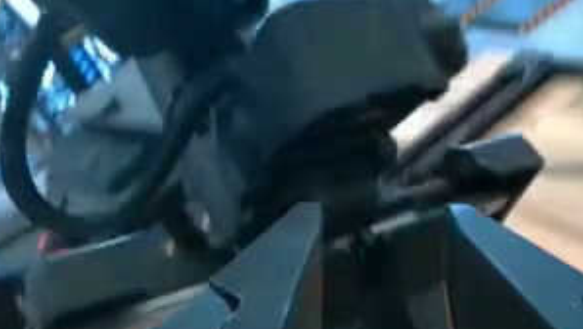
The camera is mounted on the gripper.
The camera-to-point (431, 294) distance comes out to 20 cm.
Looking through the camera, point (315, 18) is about 17 cm away.
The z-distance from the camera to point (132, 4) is 20 cm.
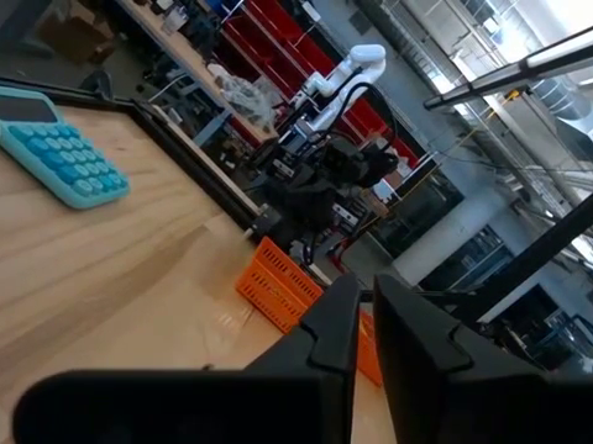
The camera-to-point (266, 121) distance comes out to 239 cm.
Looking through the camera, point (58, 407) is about 4 cm away.
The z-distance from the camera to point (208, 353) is 43 cm.
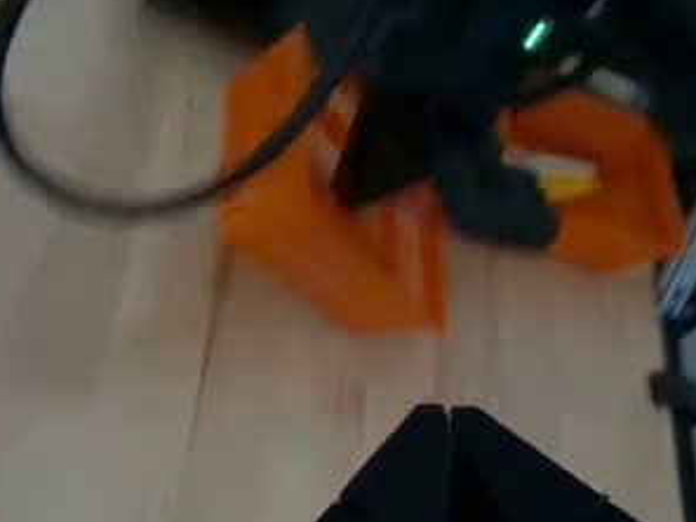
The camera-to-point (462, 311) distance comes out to 49 cm.
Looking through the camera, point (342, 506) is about 7 cm away.
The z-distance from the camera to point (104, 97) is 44 cm.
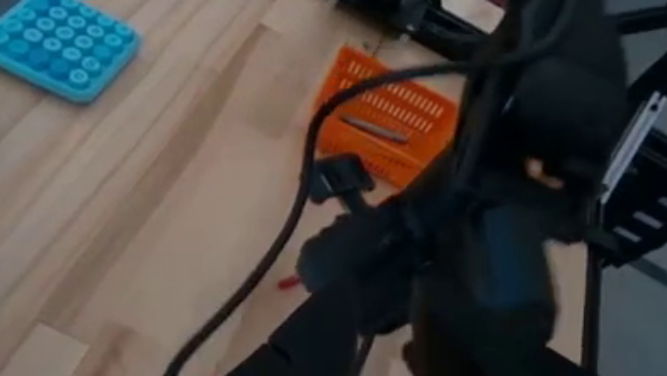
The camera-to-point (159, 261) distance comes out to 47 cm.
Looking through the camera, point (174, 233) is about 49 cm away.
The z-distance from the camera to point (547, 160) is 29 cm.
